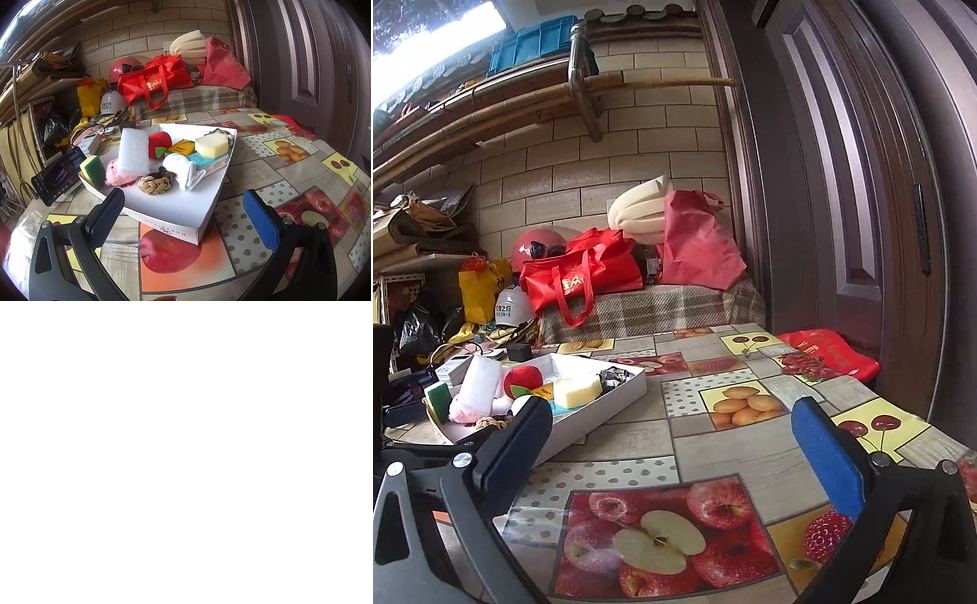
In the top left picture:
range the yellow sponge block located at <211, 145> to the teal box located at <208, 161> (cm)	3.0
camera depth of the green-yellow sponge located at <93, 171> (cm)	22.4
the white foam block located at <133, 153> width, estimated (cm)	5.3
